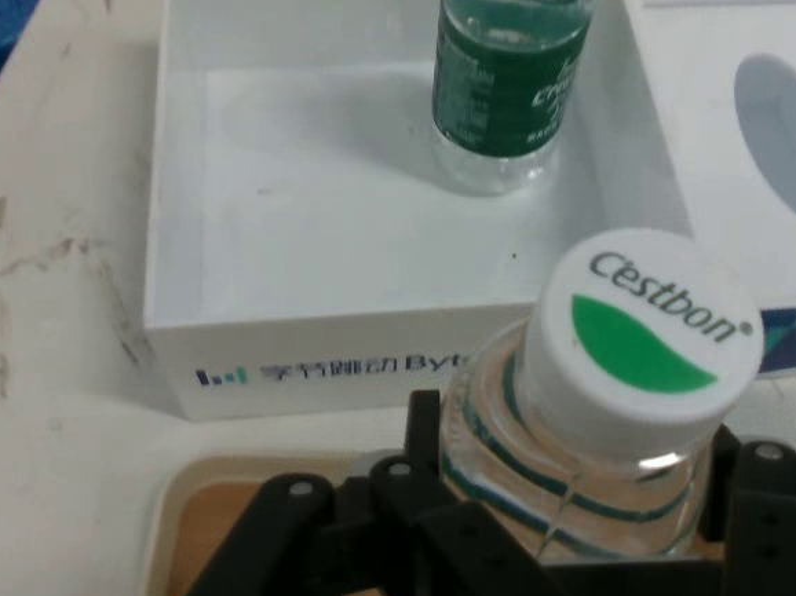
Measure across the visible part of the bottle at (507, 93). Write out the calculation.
Actual size ≈ 5.5 cm
Endpoints: (434, 87), (566, 99)
Size in pixels = √((566 - 434)² + (99 - 87)²) = 133 px
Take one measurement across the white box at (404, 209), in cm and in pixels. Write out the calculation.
Actual size ≈ 19.1 cm
Endpoints: (152, 209), (683, 209)
Size in pixels = 683 - 152 = 531 px
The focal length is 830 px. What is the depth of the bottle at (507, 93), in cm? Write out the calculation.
Depth = focal length × actual size / size in pixels = 830 × 5.5 / 133 = 34.3 cm
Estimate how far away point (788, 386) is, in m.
0.353
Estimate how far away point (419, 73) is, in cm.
43.4
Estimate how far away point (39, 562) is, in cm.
30.4
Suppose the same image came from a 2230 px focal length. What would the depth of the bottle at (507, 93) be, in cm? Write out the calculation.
Depth = focal length × actual size / size in pixels = 2230 × 5.5 / 133 = 92.2 cm
